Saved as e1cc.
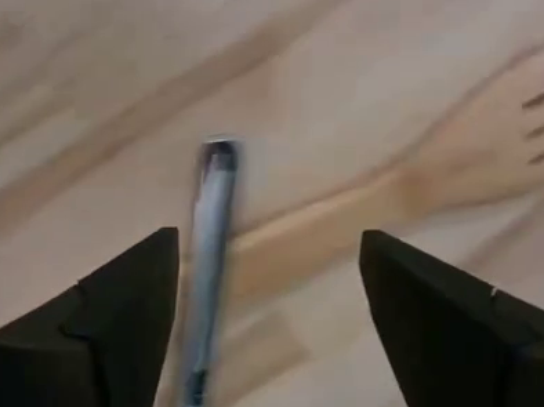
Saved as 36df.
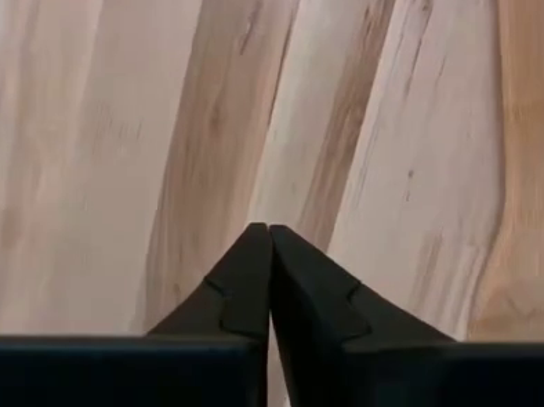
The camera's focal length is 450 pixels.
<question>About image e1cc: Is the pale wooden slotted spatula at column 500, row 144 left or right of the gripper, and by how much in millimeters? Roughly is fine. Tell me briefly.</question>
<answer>114 millimetres to the right, roughly.</answer>
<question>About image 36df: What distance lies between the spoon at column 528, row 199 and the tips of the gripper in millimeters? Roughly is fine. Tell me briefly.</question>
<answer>roughly 188 millimetres</answer>
